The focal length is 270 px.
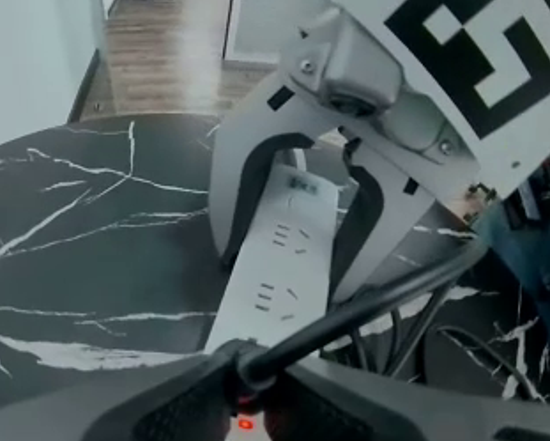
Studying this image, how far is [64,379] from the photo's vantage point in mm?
101

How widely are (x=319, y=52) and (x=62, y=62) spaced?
1452 millimetres

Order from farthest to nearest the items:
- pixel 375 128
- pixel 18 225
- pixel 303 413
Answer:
pixel 18 225 > pixel 375 128 > pixel 303 413

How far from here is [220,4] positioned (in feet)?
8.86

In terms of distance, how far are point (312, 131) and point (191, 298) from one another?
0.11 meters

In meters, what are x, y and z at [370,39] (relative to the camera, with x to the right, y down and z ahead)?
(0.030, -0.054, 0.071)

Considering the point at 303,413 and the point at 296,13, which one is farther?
the point at 296,13

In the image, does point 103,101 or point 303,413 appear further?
point 103,101

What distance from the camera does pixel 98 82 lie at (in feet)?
4.47

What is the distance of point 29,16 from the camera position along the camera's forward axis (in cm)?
55.3

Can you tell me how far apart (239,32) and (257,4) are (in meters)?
0.24

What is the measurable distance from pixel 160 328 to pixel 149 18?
10.206 feet

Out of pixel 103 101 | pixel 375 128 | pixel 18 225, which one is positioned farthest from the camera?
pixel 103 101

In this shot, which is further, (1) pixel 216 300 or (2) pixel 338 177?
(2) pixel 338 177

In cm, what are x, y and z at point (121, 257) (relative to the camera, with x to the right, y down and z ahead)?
(-9.6, 2.3, 14.9)

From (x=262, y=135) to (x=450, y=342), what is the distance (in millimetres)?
208

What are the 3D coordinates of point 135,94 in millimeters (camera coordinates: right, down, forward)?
(-819, -765, 1385)

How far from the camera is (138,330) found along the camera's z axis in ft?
0.42

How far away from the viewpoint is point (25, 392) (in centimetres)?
8.9

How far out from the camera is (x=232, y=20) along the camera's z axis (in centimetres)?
165.8

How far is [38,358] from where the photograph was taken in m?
0.10

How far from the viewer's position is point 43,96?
0.76m

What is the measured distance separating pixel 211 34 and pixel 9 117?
6.969 ft
